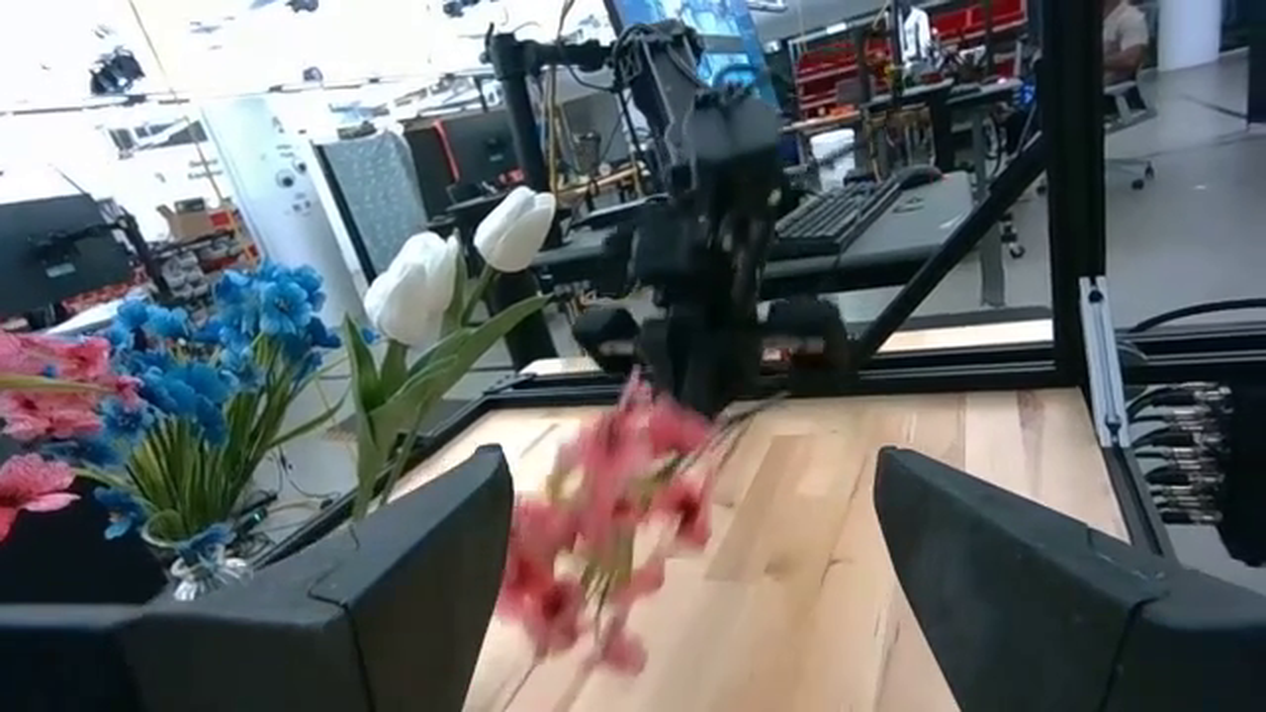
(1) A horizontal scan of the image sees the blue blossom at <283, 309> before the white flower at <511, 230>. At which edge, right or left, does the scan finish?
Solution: right
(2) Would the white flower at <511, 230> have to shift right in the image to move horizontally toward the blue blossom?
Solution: no
